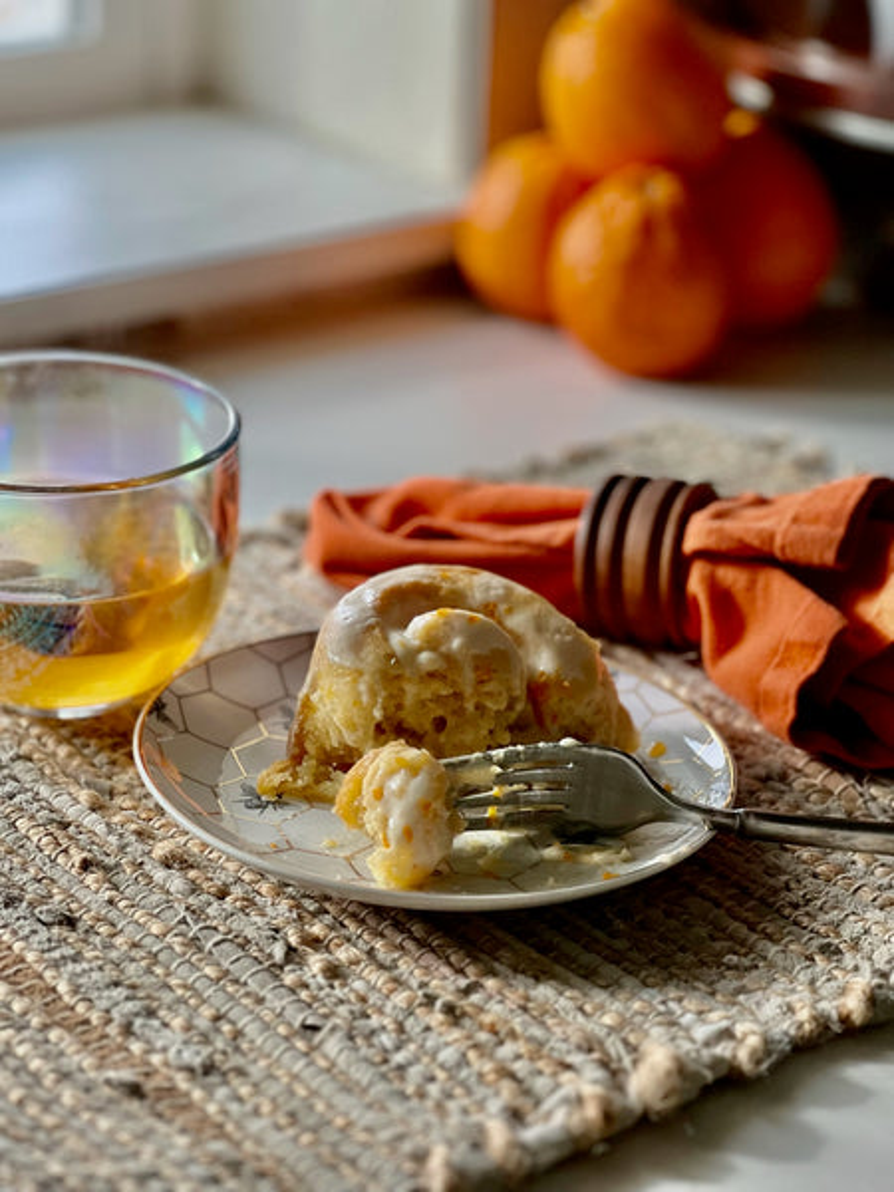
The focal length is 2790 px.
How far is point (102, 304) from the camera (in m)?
1.052
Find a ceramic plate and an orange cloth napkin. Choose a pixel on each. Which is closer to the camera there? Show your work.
Ceramic plate: at (326, 855), depth ≈ 68.7 cm
Orange cloth napkin: at (451, 531), depth ≈ 83.5 cm
Depths: 68.7 < 83.5
Answer: ceramic plate
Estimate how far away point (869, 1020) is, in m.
0.661
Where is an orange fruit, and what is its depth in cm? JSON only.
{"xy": [769, 223], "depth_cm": 108.7}
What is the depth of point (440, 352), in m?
1.123
